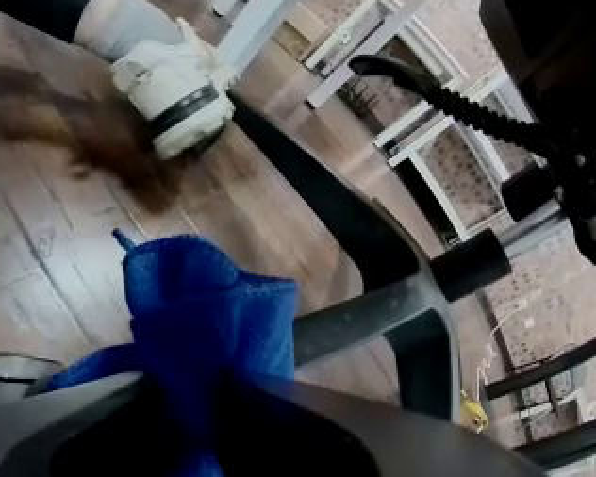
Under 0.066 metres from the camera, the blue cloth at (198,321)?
no

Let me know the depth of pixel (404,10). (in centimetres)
92

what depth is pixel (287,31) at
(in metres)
1.75

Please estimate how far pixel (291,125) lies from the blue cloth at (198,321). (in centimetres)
80

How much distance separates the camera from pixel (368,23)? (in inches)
78

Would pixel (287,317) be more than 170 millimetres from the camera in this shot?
no

